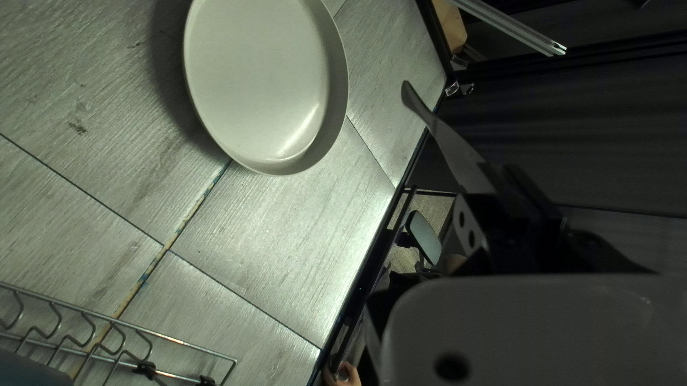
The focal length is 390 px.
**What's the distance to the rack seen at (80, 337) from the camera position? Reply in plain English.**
Depth: 13.5 inches.

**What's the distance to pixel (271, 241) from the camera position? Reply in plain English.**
Depth: 19.8 inches.

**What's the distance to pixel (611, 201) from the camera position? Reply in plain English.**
Depth: 55.4 inches.

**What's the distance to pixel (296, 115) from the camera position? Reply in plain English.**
Depth: 20.5 inches.

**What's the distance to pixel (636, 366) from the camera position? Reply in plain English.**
Depth: 2.5 inches.

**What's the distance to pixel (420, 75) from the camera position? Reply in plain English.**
Depth: 30.2 inches.

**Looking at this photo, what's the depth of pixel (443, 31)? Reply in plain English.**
Depth: 30.8 inches.

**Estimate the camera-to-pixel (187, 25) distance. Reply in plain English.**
Maybe 15.0 inches.

